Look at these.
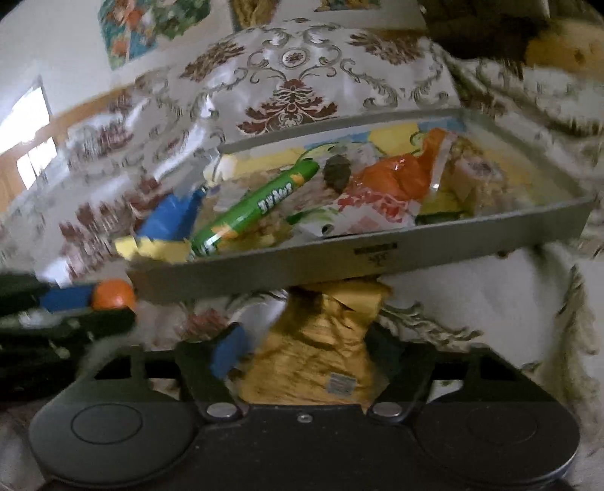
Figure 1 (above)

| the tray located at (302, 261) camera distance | 0.159 m |
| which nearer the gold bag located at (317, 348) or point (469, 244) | The gold bag located at (317, 348) |
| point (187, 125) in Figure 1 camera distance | 0.410 m |
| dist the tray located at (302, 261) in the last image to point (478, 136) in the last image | 0.293 m |
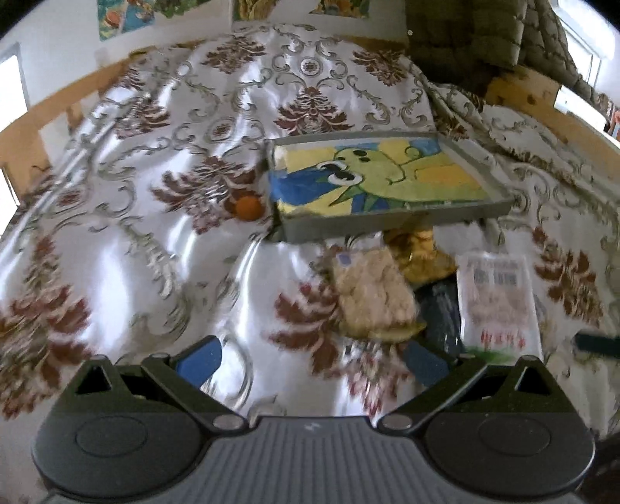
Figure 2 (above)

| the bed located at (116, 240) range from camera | 0.241 m |
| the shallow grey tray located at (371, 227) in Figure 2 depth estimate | 0.346 m |
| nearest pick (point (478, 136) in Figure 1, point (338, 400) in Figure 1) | Point (338, 400) in Figure 1 |
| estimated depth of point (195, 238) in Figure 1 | 0.173 m |
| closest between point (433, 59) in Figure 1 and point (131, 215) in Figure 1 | Point (131, 215) in Figure 1 |
